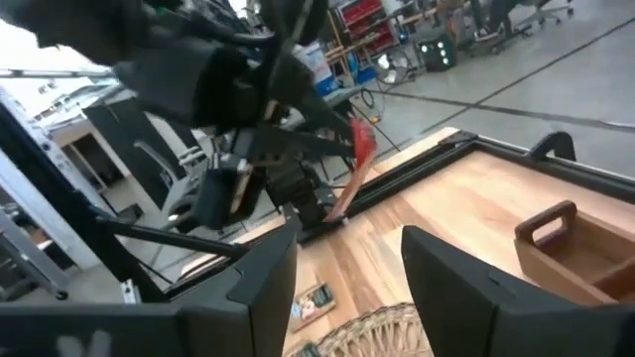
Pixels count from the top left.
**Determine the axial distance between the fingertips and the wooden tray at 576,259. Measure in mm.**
202 mm

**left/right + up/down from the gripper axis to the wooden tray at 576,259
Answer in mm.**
272 mm to the right, 149 mm down

